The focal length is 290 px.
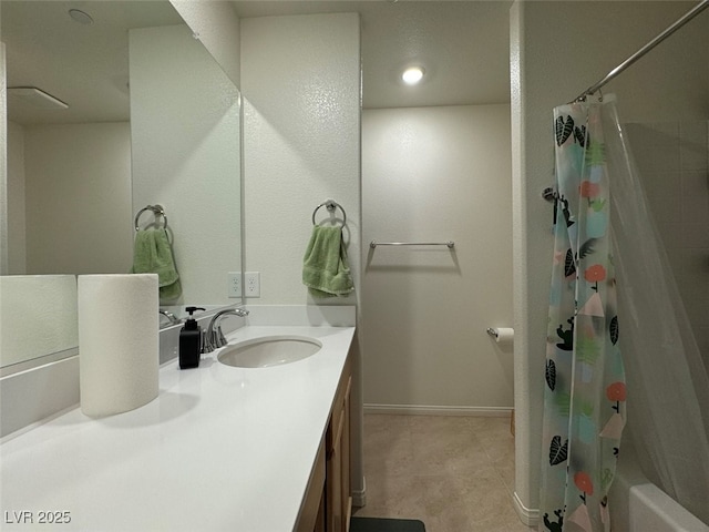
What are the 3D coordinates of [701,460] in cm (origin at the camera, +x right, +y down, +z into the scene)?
(121, 68, 102)

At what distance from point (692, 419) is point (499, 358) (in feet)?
3.92

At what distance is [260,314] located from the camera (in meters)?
1.50

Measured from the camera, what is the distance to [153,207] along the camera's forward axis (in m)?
0.98

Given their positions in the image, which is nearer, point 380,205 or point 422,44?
point 422,44

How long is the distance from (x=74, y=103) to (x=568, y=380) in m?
1.85

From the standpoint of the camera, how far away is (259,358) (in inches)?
49.4

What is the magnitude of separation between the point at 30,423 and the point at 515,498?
1.83 metres

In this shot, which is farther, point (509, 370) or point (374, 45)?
point (509, 370)

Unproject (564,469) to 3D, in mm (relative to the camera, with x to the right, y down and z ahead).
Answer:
(862, 835, 1203)

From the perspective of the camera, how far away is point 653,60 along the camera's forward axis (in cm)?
132

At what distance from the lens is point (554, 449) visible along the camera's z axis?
1.21 metres

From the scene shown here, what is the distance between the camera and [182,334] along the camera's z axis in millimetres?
891

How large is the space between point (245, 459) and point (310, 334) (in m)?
0.88

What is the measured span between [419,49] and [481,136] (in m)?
0.85

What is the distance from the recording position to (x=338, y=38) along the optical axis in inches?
57.5

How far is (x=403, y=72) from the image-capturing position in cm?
185

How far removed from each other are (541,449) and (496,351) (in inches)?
36.8

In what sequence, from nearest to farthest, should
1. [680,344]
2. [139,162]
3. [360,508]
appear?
[139,162]
[680,344]
[360,508]

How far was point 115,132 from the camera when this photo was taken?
800 millimetres

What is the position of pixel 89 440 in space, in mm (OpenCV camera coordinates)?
(-462, 304, 510)

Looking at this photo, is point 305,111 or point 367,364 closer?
point 305,111

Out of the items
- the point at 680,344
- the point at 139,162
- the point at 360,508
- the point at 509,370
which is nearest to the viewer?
the point at 139,162
